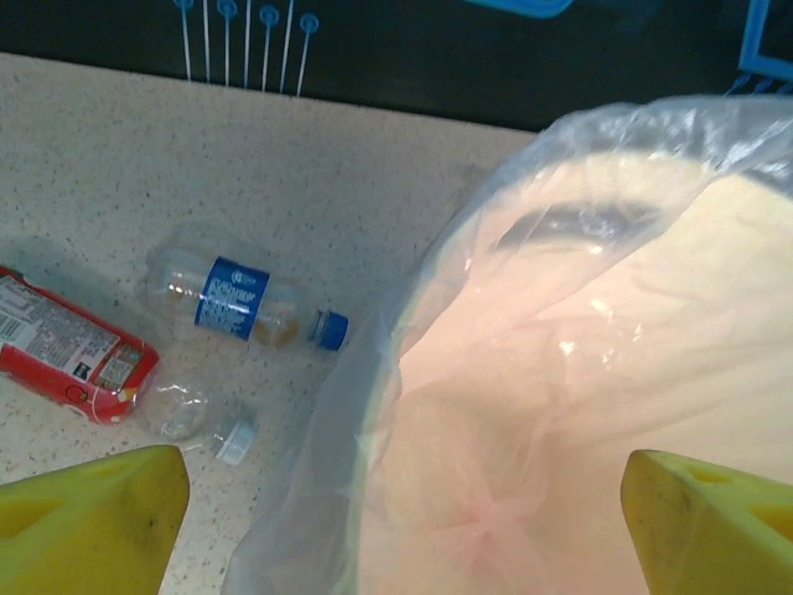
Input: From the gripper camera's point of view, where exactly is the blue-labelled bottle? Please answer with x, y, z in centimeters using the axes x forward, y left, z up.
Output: (35.3, 12.6, 0.0)
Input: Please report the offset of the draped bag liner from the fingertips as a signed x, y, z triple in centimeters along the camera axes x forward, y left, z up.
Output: (29.9, -9.4, -6.2)
